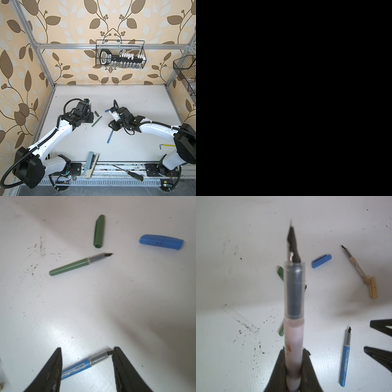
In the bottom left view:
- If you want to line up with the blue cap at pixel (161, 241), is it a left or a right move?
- Right.
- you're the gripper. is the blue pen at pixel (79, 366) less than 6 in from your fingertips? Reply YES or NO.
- YES.
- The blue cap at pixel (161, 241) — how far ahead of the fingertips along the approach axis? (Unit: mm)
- Approximately 117 mm.
